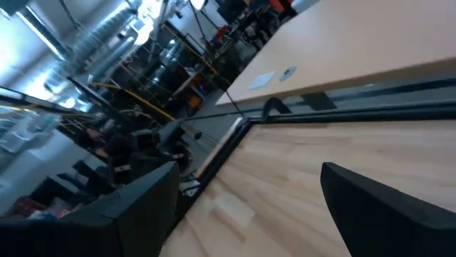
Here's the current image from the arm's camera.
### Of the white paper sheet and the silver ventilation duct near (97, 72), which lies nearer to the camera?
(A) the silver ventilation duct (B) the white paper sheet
(B) the white paper sheet

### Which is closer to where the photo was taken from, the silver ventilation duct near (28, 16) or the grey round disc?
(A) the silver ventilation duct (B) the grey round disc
(B) the grey round disc

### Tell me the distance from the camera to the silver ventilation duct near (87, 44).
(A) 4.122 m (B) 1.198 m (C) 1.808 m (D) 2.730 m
(A) 4.122 m

